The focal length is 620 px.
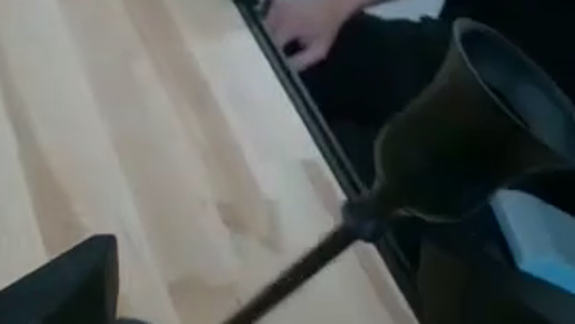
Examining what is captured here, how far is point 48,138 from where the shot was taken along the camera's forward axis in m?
0.237

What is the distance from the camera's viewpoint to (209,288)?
24.1 cm

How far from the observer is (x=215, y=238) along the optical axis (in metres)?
0.257

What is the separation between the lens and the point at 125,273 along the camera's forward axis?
0.223 m

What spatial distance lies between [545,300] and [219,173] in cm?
20.6

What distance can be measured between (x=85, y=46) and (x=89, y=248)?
0.662 ft

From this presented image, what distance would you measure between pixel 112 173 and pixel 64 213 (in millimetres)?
30

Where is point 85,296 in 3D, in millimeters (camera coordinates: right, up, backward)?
(-28, -19, -83)

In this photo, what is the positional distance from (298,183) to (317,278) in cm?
5.1

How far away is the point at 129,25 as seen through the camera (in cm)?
30.2

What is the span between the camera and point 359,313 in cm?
27.8

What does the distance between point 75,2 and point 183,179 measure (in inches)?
4.13

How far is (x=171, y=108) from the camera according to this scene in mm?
286

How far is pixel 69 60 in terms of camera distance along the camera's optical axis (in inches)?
10.51

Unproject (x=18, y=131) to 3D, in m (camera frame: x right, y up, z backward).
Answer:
(-0.105, 0.012, -0.232)

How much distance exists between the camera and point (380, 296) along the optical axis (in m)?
0.292

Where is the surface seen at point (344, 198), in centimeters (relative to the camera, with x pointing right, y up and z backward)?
(2.7, -1.8, -31.8)
